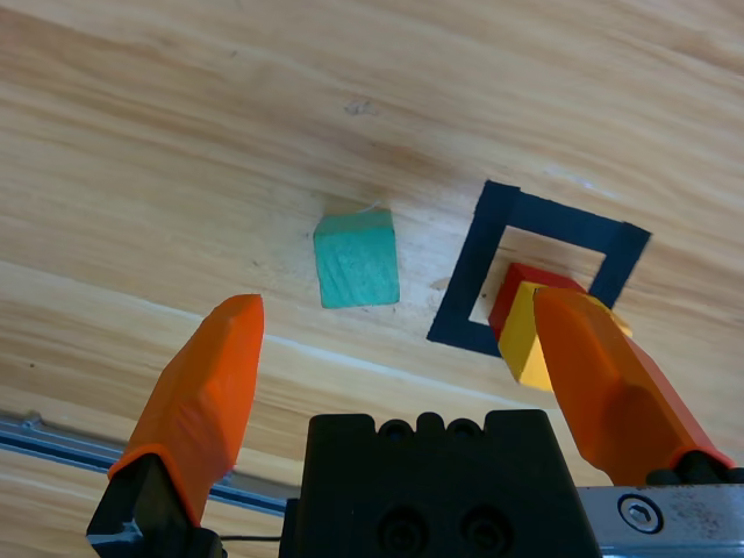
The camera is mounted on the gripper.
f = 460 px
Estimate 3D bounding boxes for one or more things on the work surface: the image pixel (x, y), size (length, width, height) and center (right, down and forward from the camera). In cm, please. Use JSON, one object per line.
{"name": "green wooden block", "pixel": [356, 254], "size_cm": [4.3, 4.0, 4.1], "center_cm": [-0.7, -1.4, 24.7]}

